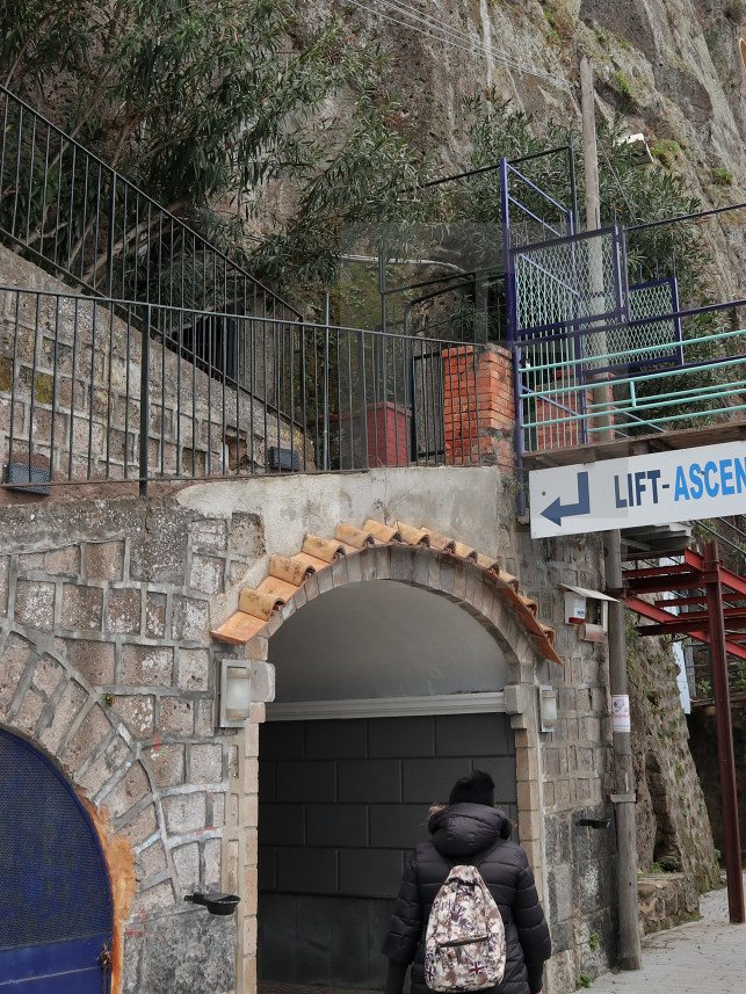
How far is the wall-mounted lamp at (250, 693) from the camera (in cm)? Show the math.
Opposite edges: (239, 659), (239, 728)
True size ≈ 34.7 cm
Size in the image = 728 - 659 = 69 px
Focal length ≈ 1260 px
Distance from the camera = focal length · true size / size in the image = 1260 · 34.7 / 69 = 633.7 cm
